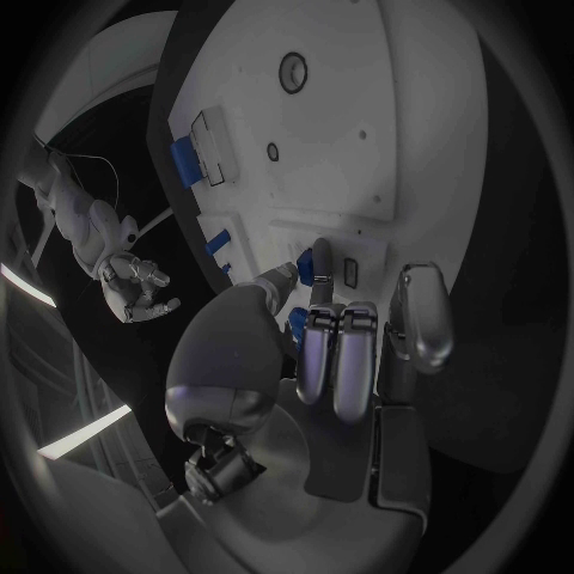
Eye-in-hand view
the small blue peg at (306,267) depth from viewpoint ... 136 mm
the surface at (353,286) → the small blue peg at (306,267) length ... 43 mm
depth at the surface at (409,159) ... 65 mm
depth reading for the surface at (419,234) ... 83 mm
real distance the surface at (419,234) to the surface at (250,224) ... 184 mm
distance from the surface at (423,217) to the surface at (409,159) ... 29 mm
